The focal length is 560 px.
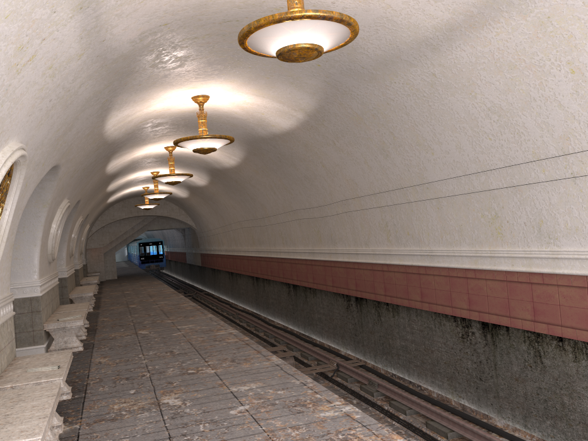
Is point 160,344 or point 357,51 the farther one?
point 160,344

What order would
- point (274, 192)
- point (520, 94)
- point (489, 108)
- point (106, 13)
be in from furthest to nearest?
point (274, 192) > point (489, 108) > point (520, 94) > point (106, 13)

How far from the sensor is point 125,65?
621 cm

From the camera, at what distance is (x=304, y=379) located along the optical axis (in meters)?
6.25

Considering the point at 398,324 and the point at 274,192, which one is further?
the point at 274,192

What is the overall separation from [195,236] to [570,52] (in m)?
26.9

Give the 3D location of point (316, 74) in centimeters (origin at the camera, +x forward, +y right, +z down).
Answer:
(762, 31, -199)

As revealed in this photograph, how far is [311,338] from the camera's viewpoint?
44.8ft

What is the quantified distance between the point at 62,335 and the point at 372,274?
5382mm

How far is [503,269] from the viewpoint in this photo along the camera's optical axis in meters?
6.71

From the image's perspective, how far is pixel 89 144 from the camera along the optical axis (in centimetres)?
880

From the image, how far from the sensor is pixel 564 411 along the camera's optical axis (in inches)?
241

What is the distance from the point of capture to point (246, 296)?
66.7 feet

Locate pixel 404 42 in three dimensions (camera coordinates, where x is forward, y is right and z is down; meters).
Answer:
(6.02, 1.19, -1.92)

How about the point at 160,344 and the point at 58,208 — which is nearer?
the point at 160,344

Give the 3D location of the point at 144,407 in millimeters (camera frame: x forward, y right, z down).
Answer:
(5681, -1520, 1900)

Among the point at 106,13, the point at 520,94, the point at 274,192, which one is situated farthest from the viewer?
the point at 274,192

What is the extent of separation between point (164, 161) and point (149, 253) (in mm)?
30494

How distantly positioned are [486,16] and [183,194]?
1933 centimetres

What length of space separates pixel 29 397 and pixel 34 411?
1.53 ft

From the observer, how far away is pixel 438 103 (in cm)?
662

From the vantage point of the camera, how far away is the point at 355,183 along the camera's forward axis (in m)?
9.90

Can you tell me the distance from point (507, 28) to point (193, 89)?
5.08 meters
